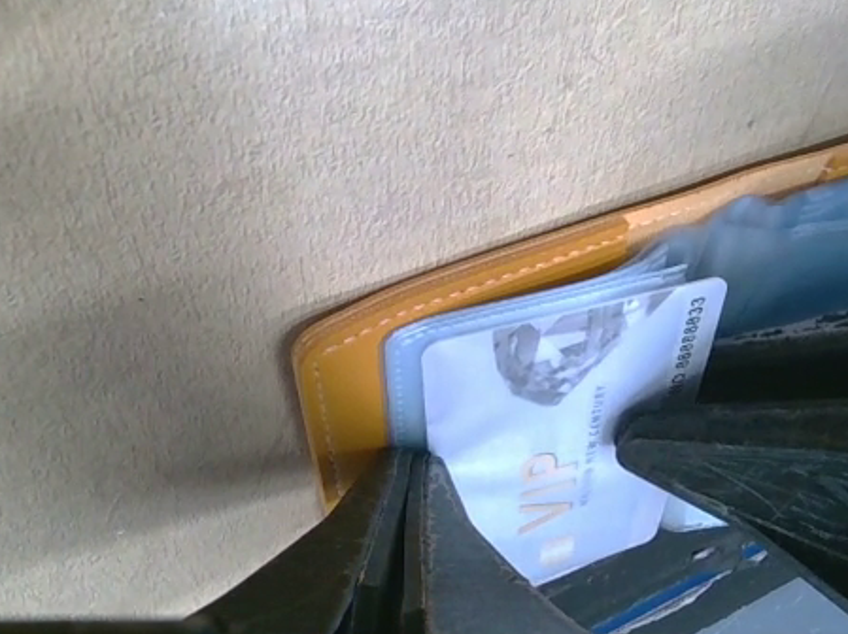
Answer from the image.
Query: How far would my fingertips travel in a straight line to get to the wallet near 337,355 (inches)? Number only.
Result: 1.4
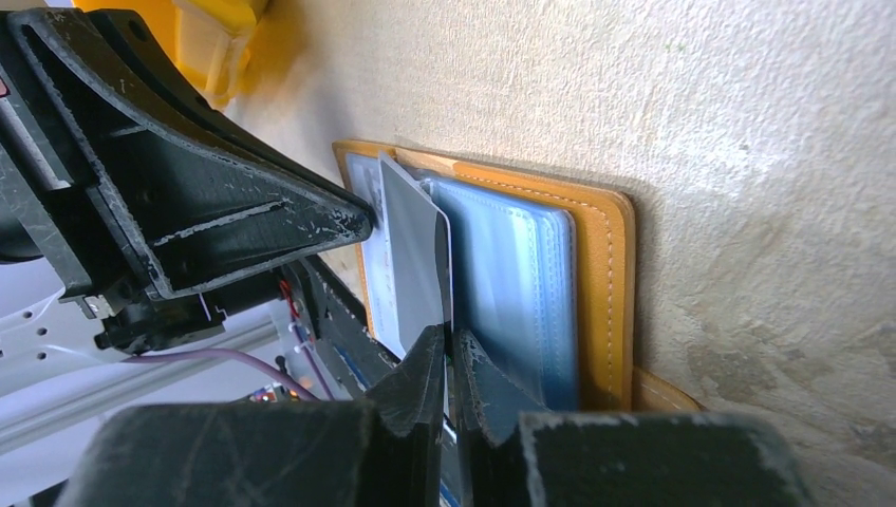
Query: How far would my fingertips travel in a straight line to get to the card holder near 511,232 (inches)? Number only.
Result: 2.1
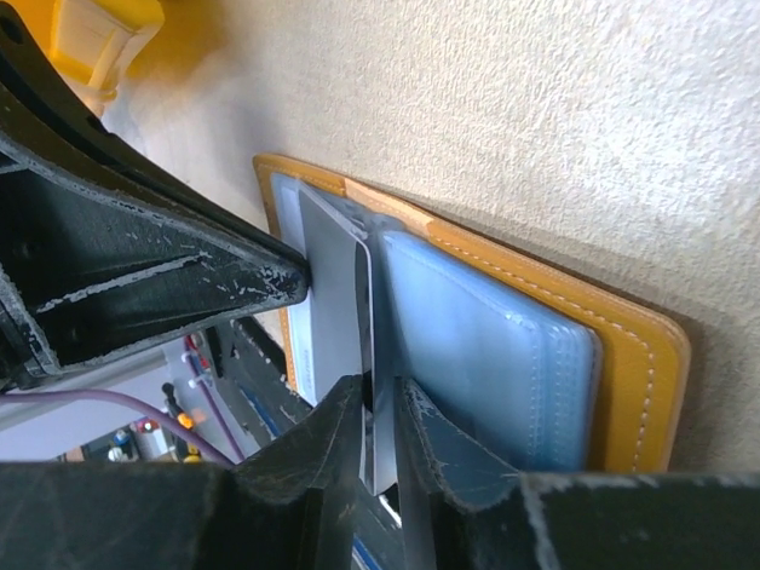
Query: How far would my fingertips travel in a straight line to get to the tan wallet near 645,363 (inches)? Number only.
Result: 3.1
